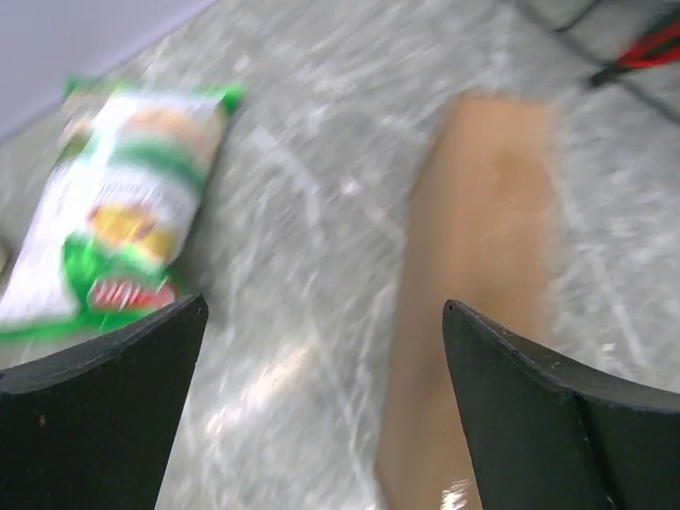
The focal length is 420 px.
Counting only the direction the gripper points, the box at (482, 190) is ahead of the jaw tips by 9.7 centimeters.
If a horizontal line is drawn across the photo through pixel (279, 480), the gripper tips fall above it.
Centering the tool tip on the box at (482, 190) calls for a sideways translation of 8.6 centimeters right.
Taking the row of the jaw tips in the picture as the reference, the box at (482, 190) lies above it.
